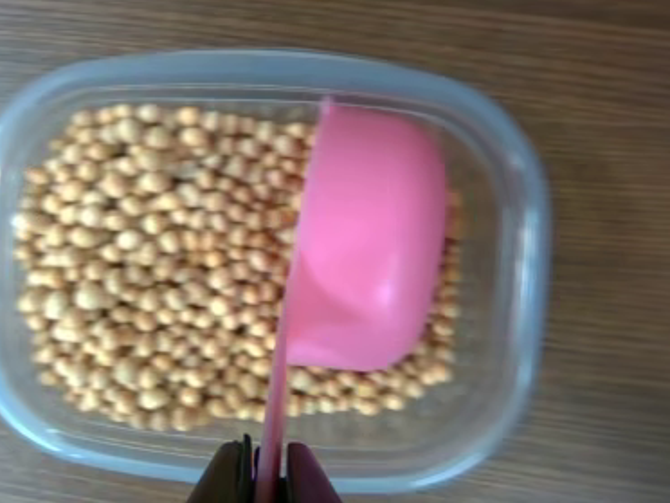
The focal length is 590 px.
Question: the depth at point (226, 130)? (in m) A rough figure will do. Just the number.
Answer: 0.17

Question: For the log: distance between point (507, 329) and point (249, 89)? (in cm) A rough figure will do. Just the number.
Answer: 10

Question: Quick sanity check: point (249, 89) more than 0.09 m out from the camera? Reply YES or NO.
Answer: YES

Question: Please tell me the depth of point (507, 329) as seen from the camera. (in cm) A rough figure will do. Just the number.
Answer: 17

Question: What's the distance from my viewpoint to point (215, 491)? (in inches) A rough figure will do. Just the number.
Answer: 3

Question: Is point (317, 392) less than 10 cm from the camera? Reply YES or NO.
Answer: NO

